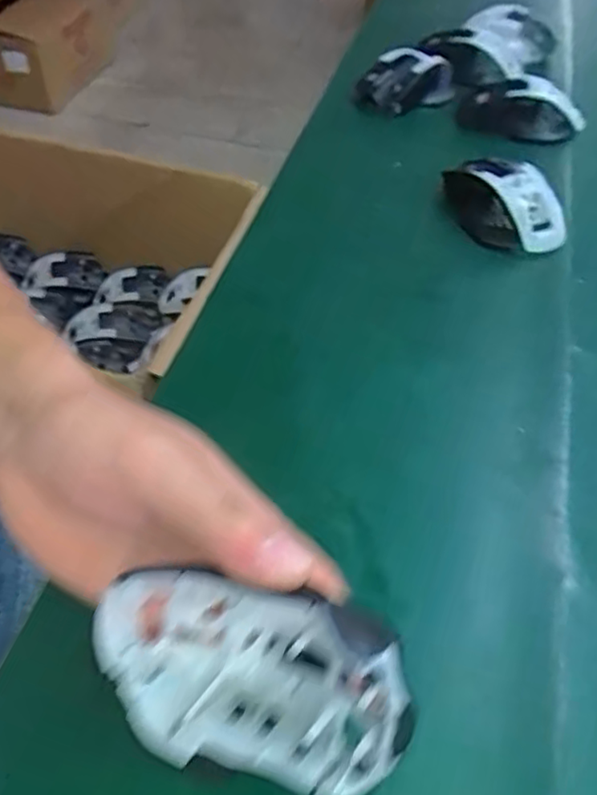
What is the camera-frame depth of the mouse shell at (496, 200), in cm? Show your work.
Edges: (447, 206), (562, 206)
Physical size parallel to the image plane ≈ 9.1 cm
Size in pixels = 562 - 447 = 115 px
Focal length ≈ 630 px
Depth = focal length * physical size / size in pixels = 630 * 9.1 / 115 = 49.9 cm
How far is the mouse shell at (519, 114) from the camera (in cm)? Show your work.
Edges: (459, 101), (585, 127)
Physical size parallel to the image plane ≈ 12.2 cm
Size in pixels = sqrt((585 - 459)^2 + (127 - 101)^2) = 129 px
Depth = focal length * physical size / size in pixels = 630 * 12.2 / 129 = 59.6 cm
